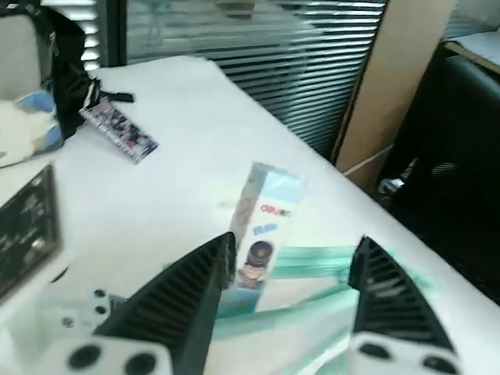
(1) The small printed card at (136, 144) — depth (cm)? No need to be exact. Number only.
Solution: 47
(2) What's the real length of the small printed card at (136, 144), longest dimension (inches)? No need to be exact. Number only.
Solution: 4
